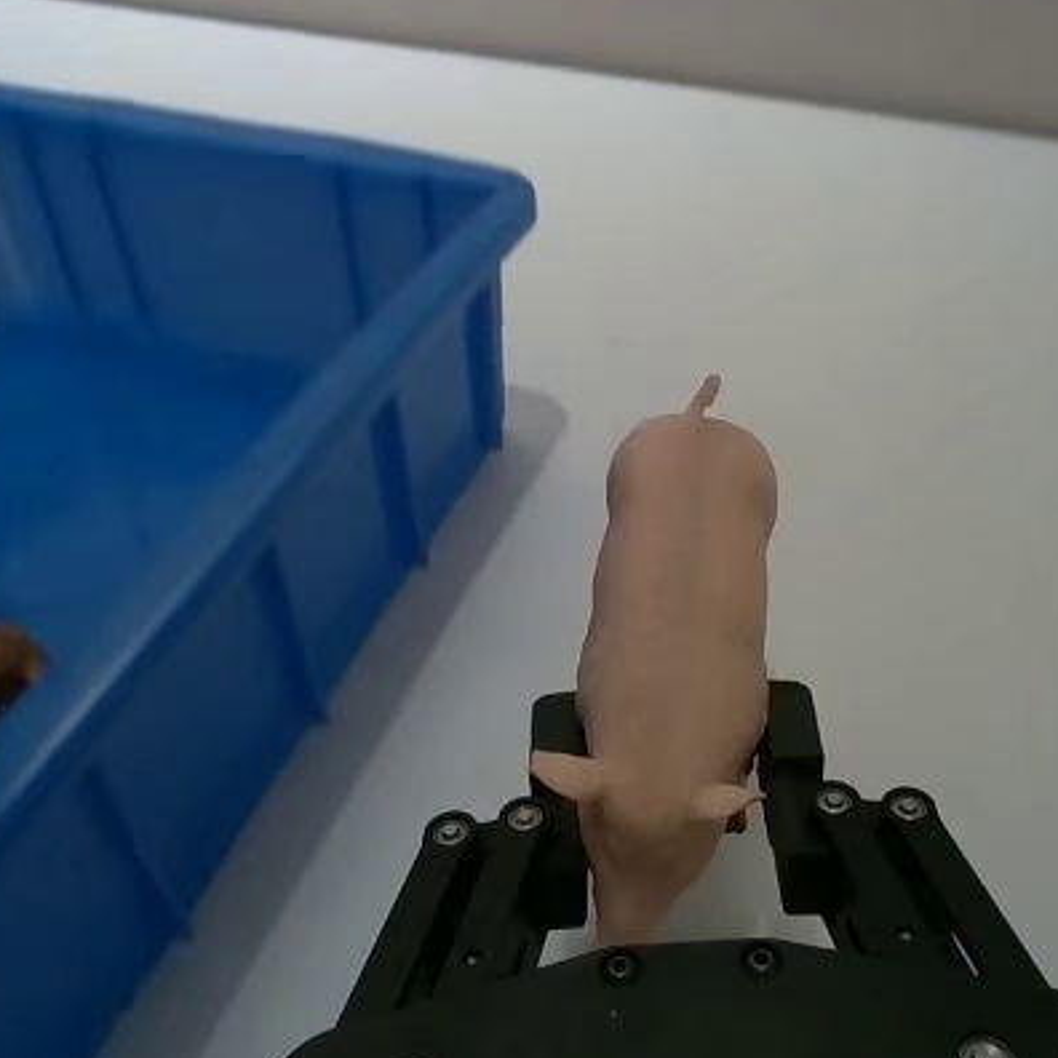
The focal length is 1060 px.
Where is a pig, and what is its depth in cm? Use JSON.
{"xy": [679, 573], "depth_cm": 16.8}
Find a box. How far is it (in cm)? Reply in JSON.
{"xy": [434, 201], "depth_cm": 26.4}
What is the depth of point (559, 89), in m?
0.493
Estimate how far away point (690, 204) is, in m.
0.413
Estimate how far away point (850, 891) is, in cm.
13.9
